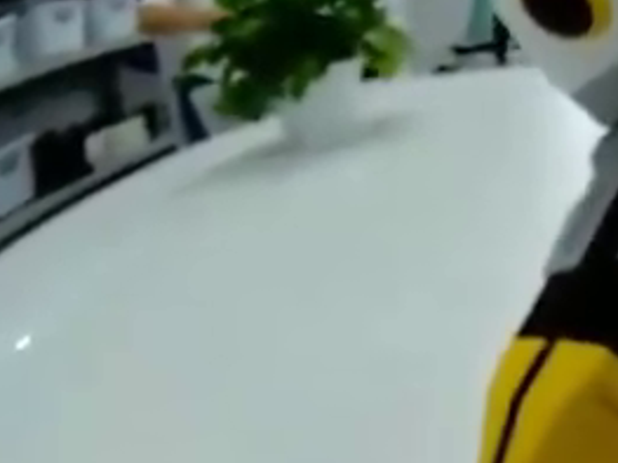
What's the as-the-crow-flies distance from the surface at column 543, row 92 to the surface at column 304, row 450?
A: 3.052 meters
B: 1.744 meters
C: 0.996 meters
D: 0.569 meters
C: 0.996 meters
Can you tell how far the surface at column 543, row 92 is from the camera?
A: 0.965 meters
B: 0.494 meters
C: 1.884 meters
A: 0.965 meters
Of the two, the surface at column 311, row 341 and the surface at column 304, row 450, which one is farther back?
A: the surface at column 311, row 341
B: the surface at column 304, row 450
A: the surface at column 311, row 341
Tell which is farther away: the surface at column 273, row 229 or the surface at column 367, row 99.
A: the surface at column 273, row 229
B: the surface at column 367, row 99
B: the surface at column 367, row 99
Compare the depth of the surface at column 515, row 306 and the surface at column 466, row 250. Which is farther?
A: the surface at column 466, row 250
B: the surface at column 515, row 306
A: the surface at column 466, row 250
